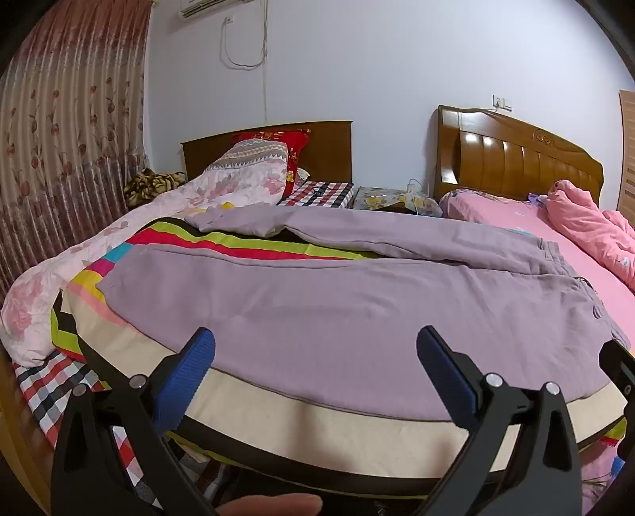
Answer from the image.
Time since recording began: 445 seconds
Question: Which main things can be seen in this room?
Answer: There are two beds with wooden headboards, bedding, a patterned curtain, a pair of lilac pants and black gripper jaws.

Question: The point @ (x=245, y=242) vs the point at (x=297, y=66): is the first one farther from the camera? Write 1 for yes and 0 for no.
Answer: 0

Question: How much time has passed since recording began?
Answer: 445 seconds

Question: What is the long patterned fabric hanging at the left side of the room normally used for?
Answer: Covering a window

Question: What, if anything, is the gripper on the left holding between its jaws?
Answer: Nothing

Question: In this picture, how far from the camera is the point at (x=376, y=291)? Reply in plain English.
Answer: The photo places the point at (x=376, y=291) at a depth of 299 mm.

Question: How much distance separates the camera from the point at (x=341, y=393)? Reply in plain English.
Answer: Along the camera's viewing axis, the point at (x=341, y=393) is 182 mm out.

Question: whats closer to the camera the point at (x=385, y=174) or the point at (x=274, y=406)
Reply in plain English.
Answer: Comparing the point at (x=385, y=174) and the point at (x=274, y=406), the smaller distance from the camera belongs to the point at (x=274, y=406).

